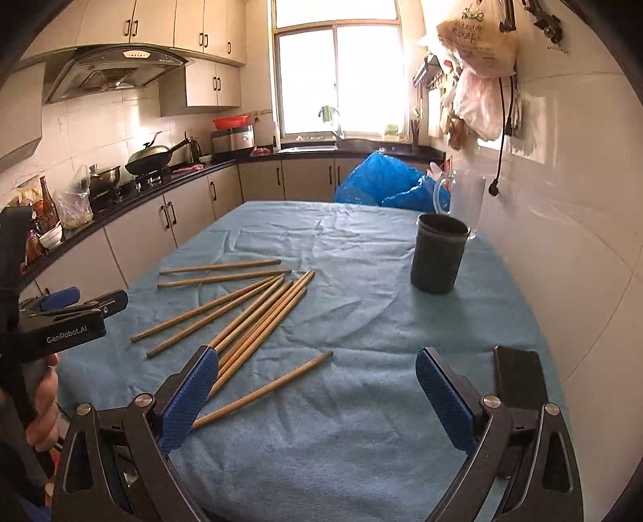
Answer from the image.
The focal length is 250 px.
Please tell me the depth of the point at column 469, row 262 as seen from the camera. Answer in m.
0.409
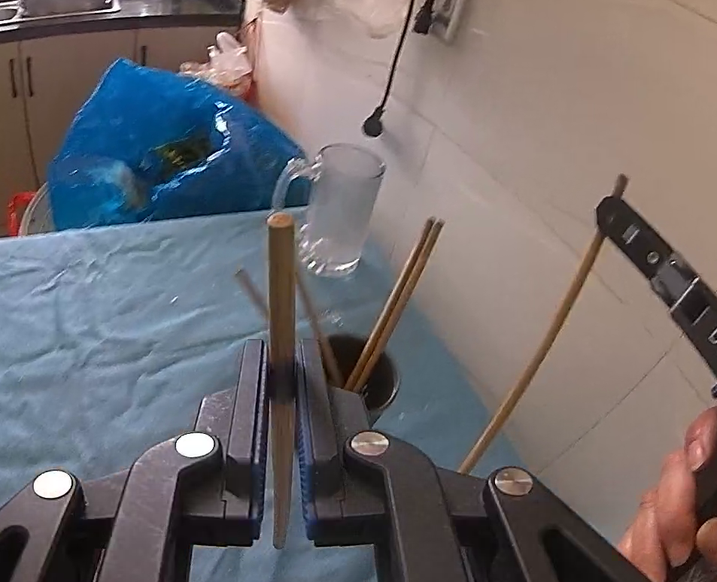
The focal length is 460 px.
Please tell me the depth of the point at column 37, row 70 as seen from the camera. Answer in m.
1.004
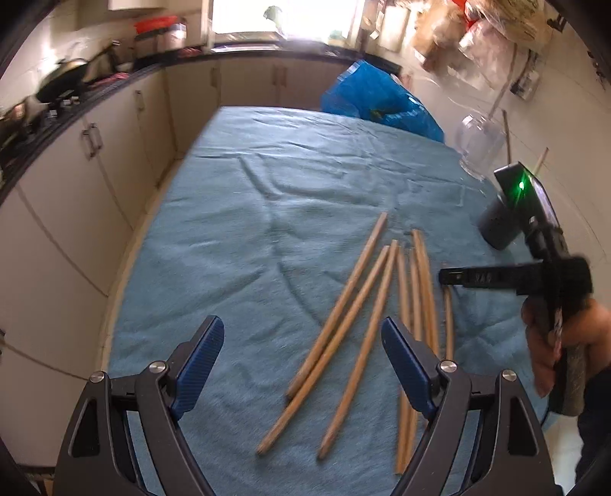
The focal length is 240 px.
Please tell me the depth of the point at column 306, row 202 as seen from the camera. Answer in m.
0.282
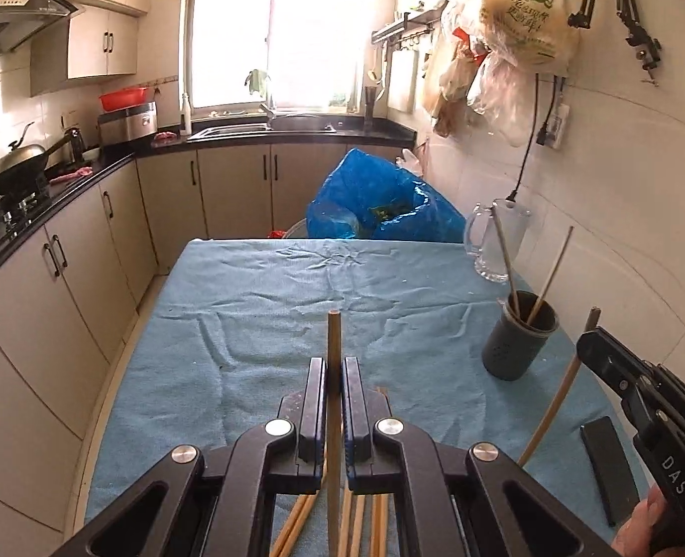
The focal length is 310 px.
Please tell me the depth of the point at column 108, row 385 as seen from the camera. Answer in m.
0.973
